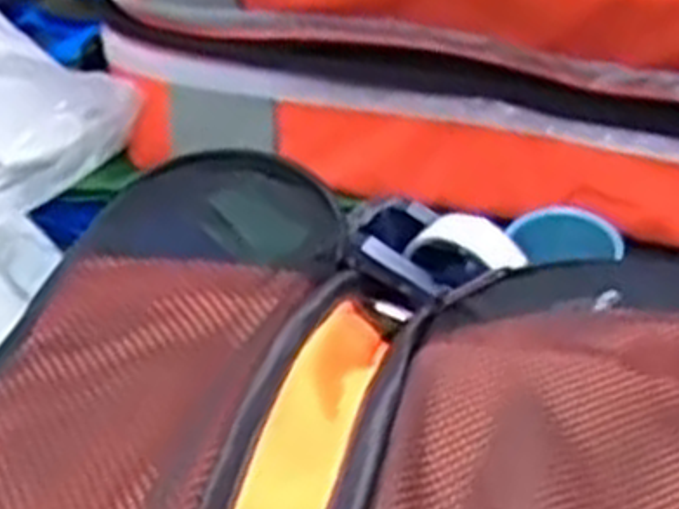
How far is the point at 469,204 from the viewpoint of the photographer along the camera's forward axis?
987 millimetres

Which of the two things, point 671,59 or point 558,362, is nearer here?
point 558,362

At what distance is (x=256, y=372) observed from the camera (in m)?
0.378

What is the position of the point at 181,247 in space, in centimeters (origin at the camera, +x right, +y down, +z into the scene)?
(-5.6, -0.3, 48.1)

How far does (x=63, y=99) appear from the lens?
3.303 ft

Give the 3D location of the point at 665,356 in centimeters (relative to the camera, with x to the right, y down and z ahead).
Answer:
(10.0, 3.2, 39.6)

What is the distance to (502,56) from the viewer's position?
2.951 ft

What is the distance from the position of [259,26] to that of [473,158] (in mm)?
180

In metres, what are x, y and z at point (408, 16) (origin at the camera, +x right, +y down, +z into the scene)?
(0.048, -0.165, 0.910)

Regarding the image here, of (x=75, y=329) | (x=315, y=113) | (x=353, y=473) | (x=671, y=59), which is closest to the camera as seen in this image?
(x=353, y=473)

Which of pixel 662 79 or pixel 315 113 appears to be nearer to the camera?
pixel 662 79

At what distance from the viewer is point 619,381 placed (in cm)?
38.6

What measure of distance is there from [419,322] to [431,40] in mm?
522

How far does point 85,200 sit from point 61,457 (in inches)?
24.44

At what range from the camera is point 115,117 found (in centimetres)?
100.1

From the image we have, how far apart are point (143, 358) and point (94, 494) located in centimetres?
5.4

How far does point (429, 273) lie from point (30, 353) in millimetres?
374

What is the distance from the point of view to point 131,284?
0.446 meters

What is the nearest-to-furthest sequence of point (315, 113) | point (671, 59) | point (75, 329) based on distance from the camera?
point (75, 329)
point (671, 59)
point (315, 113)

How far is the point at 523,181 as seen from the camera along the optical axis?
37.75 inches

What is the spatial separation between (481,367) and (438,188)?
60.5cm

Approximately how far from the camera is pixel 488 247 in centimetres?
74.9

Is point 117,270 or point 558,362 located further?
point 117,270
